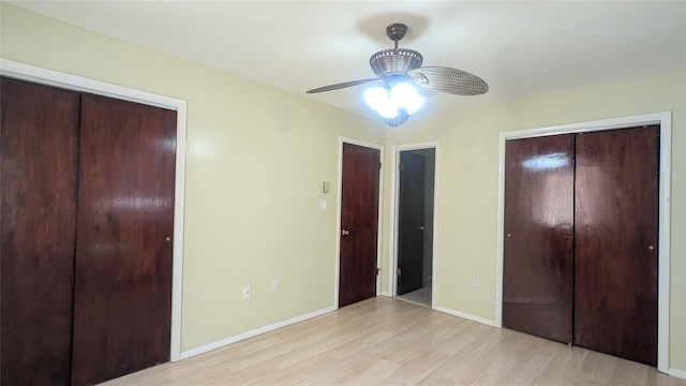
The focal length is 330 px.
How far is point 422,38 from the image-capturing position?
7.00 feet

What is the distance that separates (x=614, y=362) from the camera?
277 cm

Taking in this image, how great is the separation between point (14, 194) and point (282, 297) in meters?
2.18

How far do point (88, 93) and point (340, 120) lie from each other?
2.38 m

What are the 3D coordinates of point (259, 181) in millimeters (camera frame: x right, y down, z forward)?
(-782, -106, 3137)

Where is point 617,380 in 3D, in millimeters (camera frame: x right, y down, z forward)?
(2061, 1402, 2498)

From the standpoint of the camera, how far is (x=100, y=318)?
7.53 ft

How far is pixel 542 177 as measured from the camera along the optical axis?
10.7 feet

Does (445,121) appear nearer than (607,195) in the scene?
No

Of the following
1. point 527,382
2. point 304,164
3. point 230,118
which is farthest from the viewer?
point 304,164

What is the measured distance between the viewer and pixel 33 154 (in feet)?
6.68

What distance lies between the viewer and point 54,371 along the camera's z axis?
2.13 meters

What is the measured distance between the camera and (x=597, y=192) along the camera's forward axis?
296cm

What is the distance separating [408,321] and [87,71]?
3538 millimetres

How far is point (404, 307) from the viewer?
407 centimetres

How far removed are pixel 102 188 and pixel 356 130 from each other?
105 inches

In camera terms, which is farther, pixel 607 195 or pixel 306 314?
pixel 306 314

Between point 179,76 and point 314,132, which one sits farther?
point 314,132

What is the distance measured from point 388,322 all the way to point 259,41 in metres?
2.93

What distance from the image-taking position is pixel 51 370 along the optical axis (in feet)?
6.98

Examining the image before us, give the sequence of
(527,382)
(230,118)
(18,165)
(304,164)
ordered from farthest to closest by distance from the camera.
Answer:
1. (304,164)
2. (230,118)
3. (527,382)
4. (18,165)

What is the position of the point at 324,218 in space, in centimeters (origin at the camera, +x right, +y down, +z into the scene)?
(-21, 28, 375)

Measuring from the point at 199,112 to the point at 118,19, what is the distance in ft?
2.69
